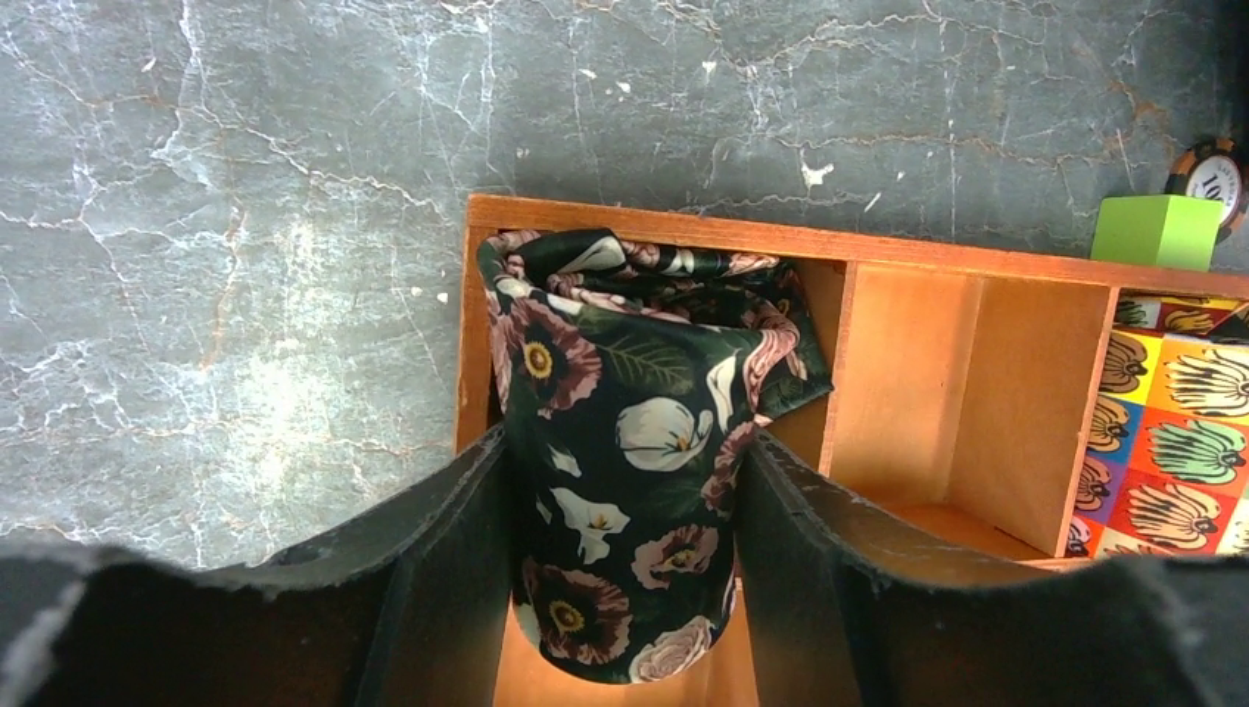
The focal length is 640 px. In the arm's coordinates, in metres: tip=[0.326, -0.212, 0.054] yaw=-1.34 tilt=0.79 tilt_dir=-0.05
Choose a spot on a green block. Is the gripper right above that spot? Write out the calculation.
Green block: pixel (1155, 229)
Where the gripper would land: (626, 435)
Offset right in the image ≈ 0.187 m
Offset up in the image ≈ 0.051 m
Image right, in the arm's axes = (cos(yaw), sin(yaw)) = (cos(-1.34), sin(-1.34)) = (0.229, -0.973)
Image up, in the arm's axes = (-sin(yaw), cos(yaw)) = (0.973, 0.229)
Move = offset right * image right + offset up * image up = 0.187 * (0.229, -0.973) + 0.051 * (0.973, 0.229) = (0.092, -0.170) m
Goal = tip + move = (0.326, -0.212) + (0.092, -0.170) = (0.418, -0.382) m
Length of the move = sqrt(0.092^2 + (-0.170)^2) = 0.193 m
Lined up (within 0.02 m)? 0.193 >= 0.02, so no
